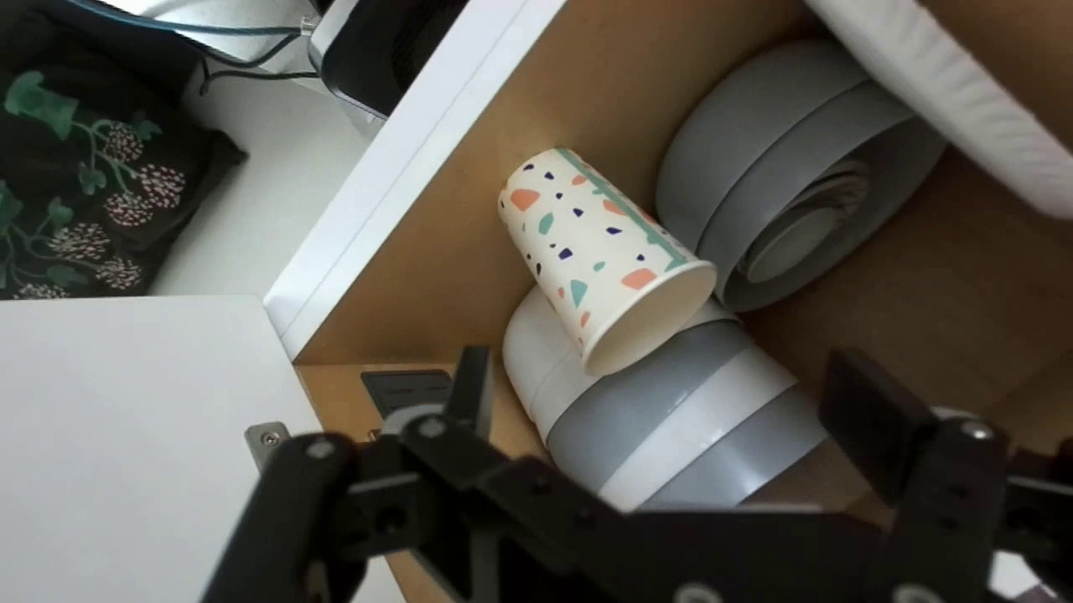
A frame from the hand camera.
Question: How long is the paper cup at (624,281) at its longest point?
(A) 125 mm (B) 73 mm (C) 43 mm
Answer: A

Question: 100 mm wide hole, the paper cup at (624,281) pass or not
(A) No (B) Yes
Answer: B

